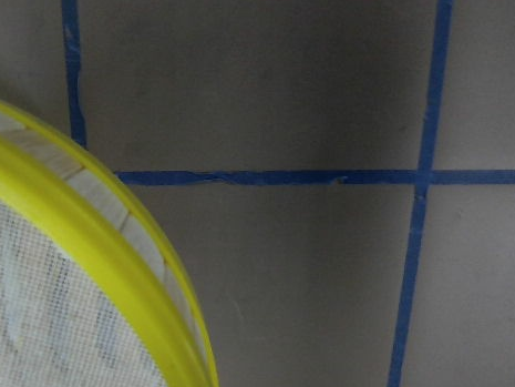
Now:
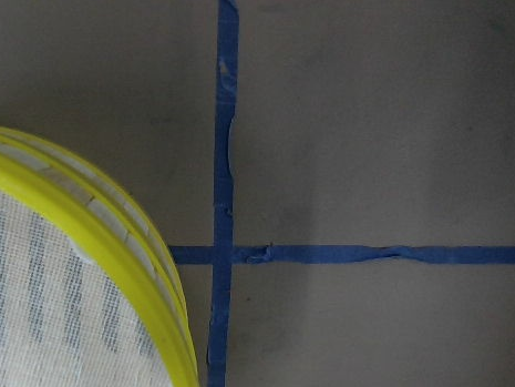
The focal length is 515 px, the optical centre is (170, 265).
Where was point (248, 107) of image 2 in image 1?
[90, 63]
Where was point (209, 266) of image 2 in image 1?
hidden
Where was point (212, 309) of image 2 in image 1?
hidden
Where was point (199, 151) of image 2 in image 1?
[56, 98]
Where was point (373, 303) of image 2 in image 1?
[202, 216]
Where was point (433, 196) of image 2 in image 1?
[240, 131]
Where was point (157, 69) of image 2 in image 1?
[18, 35]
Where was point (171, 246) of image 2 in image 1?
hidden
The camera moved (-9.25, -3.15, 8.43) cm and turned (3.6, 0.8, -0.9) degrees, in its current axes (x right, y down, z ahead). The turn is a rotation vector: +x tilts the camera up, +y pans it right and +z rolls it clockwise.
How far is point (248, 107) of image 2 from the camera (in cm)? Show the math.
Match in image 1: (90, 63)
Lens distortion: small
With the camera's turn undone = (90, 63) rotated by (-3.6, -0.8, 0.9) degrees = (87, 98)
Parallax in x = 87 - 248 = -161 px
Pixels from centre = 87 - 170 = -83 px
Depth = (focal length * move right - pixels from centre * move ahead) / parallax = (515 * (-9.25) - (-83) * 8.43) / (-161) = (-4763.75 - (-699.69)) / (-161) = -4064.06 / (-161) = 25.2 cm
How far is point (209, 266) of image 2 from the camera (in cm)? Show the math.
Match in image 1: hidden, so can't triangulate
Depth ~ 27.2 cm
